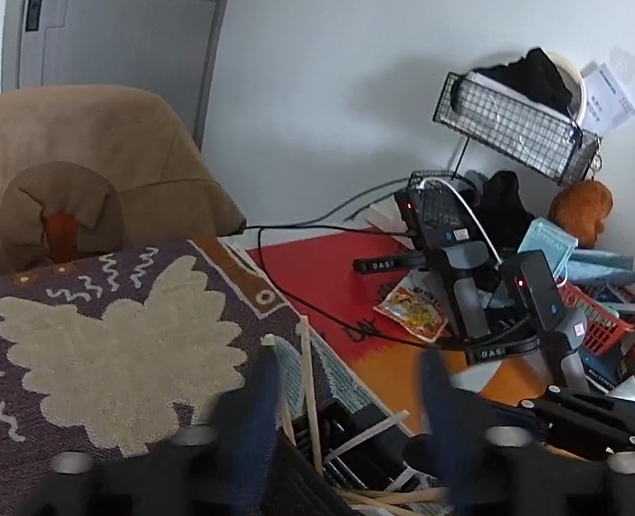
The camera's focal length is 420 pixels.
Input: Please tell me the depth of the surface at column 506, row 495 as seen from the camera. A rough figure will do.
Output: 6 centimetres
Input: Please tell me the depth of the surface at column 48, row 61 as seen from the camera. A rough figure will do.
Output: 117 centimetres
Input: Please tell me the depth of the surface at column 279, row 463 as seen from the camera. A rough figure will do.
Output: 23 centimetres
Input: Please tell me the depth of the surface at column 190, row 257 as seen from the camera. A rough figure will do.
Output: 53 centimetres
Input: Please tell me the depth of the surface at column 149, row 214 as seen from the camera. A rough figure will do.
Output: 59 centimetres
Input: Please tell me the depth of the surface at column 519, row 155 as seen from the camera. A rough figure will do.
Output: 57 centimetres
